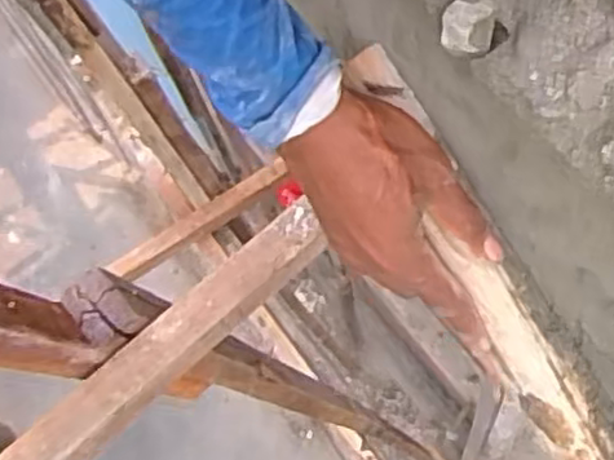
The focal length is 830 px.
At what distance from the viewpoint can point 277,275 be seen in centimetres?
72.6

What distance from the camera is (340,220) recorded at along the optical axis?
0.422 metres

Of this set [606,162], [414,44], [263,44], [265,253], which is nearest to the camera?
[606,162]

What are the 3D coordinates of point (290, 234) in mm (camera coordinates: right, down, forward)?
(-12, 3, 726)

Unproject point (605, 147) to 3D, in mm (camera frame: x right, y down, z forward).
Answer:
(124, -34, 333)

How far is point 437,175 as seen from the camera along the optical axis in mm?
424

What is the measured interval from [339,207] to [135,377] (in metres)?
0.346

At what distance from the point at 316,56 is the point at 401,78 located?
81 millimetres

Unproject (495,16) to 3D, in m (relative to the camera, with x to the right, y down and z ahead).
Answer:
(0.083, -0.093, 0.352)

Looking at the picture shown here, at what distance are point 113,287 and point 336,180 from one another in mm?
347

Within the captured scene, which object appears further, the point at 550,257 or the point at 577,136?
the point at 550,257

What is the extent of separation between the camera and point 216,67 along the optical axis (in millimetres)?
387

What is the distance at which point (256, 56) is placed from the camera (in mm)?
378

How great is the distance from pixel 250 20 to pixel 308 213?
0.358 meters

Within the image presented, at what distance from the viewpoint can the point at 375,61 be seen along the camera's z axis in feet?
1.482

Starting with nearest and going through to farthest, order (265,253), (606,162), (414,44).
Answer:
(606,162) → (414,44) → (265,253)

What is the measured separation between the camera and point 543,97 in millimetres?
335

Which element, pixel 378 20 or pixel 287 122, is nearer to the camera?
pixel 287 122

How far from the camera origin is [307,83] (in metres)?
0.388

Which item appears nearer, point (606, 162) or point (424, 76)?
point (606, 162)

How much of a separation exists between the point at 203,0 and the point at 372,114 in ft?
0.320

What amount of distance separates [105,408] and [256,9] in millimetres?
423

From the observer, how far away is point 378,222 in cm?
41.4
